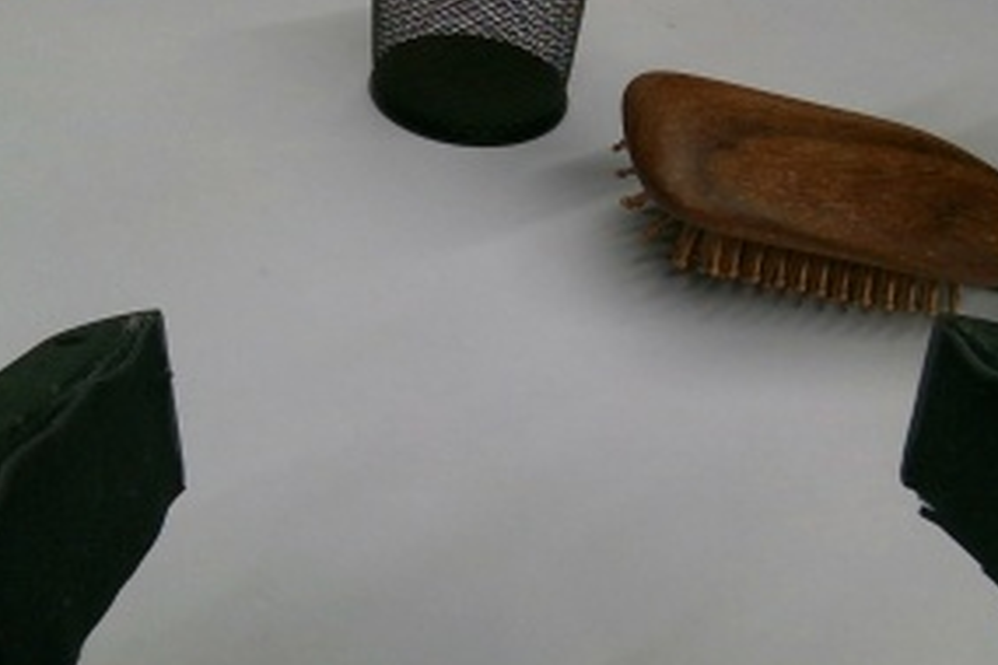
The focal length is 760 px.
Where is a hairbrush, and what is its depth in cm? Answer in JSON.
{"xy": [821, 183], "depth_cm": 22.5}
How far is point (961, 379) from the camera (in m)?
0.082
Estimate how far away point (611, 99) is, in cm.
33.4
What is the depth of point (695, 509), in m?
0.194
